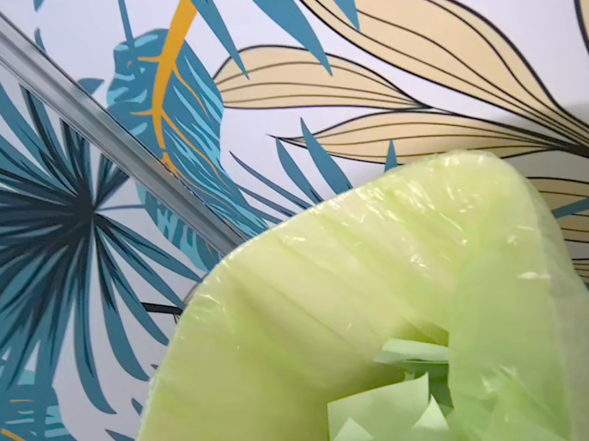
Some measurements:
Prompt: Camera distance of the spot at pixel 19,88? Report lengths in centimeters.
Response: 56.4

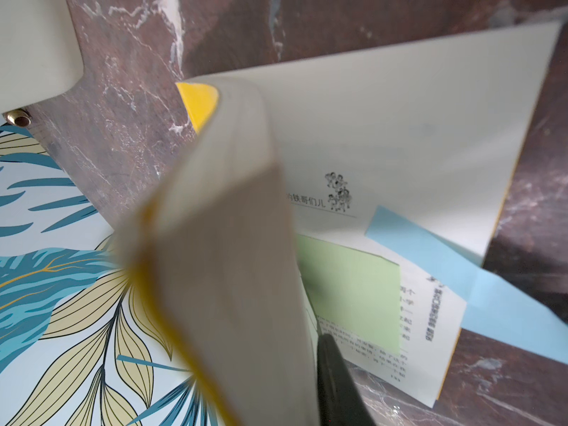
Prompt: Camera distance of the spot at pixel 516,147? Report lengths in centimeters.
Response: 6.8

